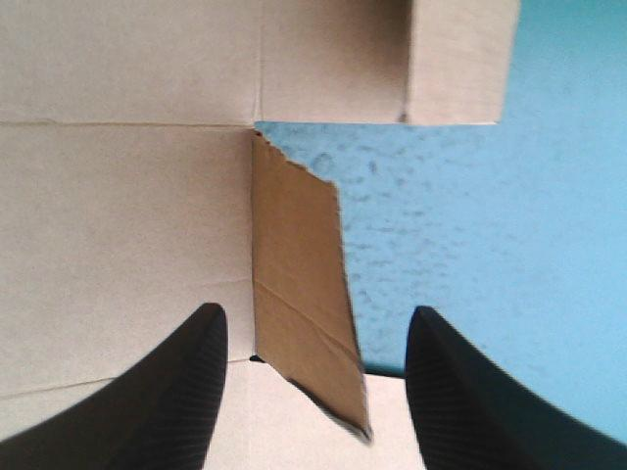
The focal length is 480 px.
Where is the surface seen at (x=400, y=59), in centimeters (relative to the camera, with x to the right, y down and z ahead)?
(3.6, -6.3, 19.8)

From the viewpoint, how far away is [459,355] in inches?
3.70

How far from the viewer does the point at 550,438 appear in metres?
0.068

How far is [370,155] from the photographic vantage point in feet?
0.674

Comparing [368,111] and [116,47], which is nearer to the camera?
[116,47]

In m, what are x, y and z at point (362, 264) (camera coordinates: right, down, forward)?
(0.023, 0.024, 0.219)

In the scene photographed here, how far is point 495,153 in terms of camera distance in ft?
0.741

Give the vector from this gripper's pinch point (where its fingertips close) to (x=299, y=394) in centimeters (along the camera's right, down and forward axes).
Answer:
(-0.7, 5.3, 10.5)

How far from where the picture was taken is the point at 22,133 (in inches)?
6.41

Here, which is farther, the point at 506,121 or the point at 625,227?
the point at 625,227

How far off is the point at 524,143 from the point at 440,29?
0.230ft

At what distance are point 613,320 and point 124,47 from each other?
0.952ft

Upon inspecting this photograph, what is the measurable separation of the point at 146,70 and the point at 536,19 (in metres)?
0.165

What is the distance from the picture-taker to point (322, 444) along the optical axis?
24.0 centimetres

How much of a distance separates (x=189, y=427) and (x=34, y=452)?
1.34 inches

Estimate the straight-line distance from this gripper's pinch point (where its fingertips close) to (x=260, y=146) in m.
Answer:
0.084

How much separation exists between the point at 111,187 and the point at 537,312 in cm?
22.1

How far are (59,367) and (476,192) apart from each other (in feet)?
0.630

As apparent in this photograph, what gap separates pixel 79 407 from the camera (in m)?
0.075

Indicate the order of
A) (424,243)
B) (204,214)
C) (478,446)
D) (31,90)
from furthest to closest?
(424,243) > (204,214) > (31,90) > (478,446)

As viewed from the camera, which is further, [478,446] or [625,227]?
[625,227]

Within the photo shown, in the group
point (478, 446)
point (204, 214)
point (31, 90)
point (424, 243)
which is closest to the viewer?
point (478, 446)

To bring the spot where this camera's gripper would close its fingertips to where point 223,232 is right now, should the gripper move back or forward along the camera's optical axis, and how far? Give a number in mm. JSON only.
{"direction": "forward", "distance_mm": 73}

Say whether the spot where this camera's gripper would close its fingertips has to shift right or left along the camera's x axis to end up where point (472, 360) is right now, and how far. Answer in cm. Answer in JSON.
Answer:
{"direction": "right", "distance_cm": 2.9}

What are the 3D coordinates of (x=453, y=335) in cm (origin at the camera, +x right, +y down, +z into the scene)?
(3.0, 2.6, 10.2)

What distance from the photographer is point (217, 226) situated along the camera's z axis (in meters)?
0.193

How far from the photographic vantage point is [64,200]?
173 millimetres
